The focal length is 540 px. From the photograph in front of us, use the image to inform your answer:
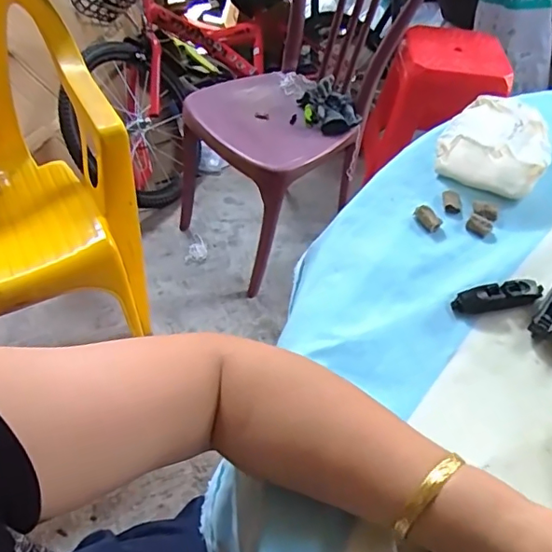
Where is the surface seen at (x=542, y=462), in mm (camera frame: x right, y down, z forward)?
(181, 127, 368)

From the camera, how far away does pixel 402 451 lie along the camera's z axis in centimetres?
29.7

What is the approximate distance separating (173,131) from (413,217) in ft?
5.019

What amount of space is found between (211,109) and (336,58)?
0.400m

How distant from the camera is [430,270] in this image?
1.589 feet

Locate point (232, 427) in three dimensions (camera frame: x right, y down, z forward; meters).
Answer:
(-0.026, 0.092, 0.327)

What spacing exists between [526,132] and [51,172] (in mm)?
1070

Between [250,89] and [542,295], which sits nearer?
[542,295]

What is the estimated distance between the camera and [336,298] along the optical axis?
456 millimetres

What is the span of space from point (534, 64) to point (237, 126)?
4.919 ft

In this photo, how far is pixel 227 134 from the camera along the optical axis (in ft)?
4.595

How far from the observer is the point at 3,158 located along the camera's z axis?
49.88 inches

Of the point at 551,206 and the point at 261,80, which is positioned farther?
the point at 261,80

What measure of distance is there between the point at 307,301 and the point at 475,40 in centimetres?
148.0

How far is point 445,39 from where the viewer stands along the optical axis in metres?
1.600

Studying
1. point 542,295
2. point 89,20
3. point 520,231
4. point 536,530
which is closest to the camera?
point 536,530

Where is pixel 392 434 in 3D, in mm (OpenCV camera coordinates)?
(65, 88, 302)

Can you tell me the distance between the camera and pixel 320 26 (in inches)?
90.54

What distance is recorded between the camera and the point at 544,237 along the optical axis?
20.22 inches

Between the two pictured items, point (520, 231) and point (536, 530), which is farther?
point (520, 231)

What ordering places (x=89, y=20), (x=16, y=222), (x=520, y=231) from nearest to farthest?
(x=520, y=231) → (x=16, y=222) → (x=89, y=20)

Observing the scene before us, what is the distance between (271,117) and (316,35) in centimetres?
107.6

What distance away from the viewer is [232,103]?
4.728 feet
